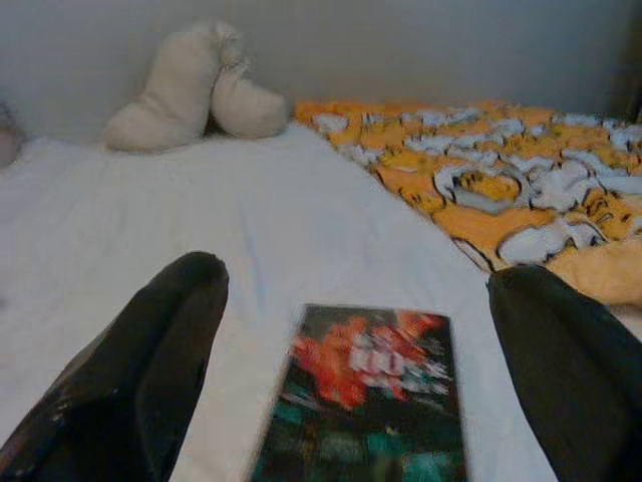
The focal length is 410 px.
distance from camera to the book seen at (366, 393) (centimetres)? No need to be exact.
About 31 centimeters.
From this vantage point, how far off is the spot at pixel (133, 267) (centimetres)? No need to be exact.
About 50 centimeters.
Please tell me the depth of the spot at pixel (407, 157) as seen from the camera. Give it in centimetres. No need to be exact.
About 85 centimeters.
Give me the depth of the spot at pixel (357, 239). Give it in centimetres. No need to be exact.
About 56 centimeters.
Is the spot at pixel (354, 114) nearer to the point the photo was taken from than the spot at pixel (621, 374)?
No.
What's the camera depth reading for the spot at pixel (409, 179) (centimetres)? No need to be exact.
About 73 centimeters.
